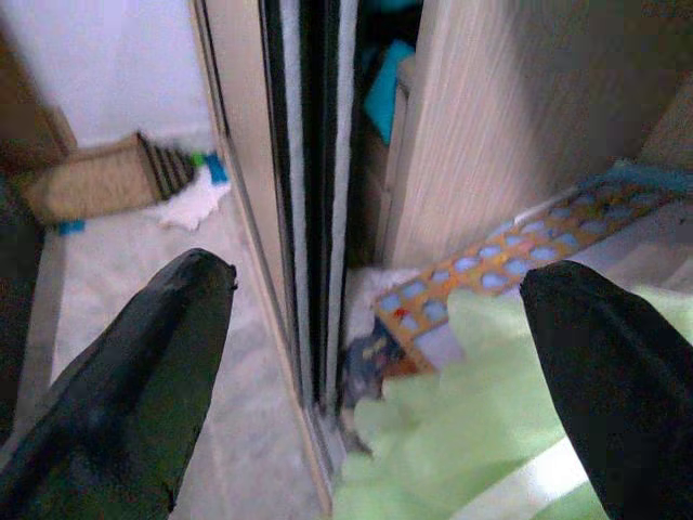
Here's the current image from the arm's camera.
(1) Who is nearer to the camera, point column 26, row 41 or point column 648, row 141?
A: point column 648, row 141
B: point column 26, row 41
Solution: A
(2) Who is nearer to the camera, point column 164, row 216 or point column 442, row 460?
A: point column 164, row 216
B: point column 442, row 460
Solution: B
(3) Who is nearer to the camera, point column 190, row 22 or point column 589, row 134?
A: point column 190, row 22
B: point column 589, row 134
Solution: B
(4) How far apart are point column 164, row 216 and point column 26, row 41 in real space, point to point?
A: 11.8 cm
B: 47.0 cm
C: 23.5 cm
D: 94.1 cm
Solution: B
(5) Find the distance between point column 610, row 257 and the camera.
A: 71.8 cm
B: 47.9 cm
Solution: B
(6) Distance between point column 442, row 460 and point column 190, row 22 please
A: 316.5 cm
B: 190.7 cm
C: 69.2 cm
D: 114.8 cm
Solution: D
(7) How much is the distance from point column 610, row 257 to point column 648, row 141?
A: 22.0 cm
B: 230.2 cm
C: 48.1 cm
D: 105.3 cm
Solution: A
